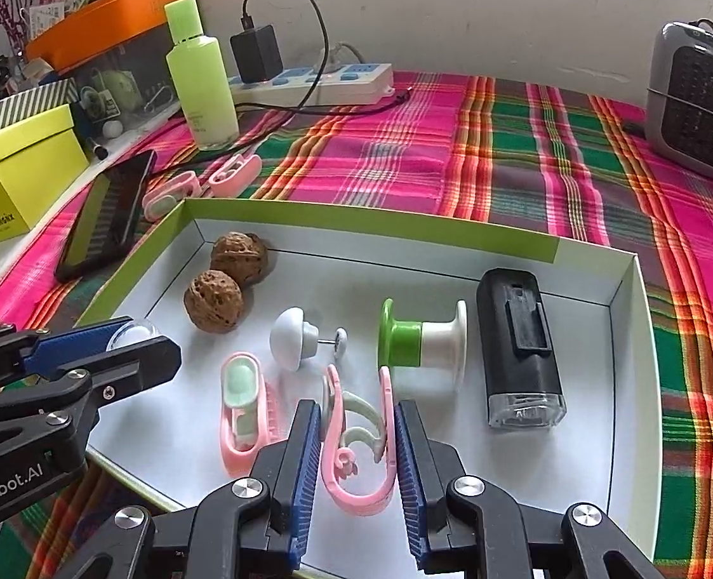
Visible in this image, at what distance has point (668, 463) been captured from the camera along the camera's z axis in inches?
4.26

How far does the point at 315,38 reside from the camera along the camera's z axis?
19.72 inches

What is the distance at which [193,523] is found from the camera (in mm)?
63

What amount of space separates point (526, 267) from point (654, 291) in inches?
3.31

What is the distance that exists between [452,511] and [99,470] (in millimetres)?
161

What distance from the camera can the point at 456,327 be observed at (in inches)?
5.22

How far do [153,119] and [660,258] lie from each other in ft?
2.049

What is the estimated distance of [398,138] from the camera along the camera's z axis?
30.3 centimetres

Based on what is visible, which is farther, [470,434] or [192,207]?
[192,207]

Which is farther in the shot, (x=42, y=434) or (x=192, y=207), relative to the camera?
(x=192, y=207)

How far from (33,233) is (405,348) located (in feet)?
1.425

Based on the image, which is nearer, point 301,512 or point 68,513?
point 301,512

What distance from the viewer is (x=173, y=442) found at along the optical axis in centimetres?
14.7

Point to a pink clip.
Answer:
[359, 442]

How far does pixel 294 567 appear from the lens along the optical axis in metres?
0.062

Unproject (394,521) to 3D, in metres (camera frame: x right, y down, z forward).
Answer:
(0.013, 0.079, 0.117)

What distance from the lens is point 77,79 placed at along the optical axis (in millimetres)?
414

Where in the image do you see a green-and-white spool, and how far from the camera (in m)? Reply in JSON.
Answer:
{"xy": [422, 343], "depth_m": 0.137}

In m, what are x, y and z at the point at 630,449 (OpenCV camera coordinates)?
(0.098, 0.055, 0.104)
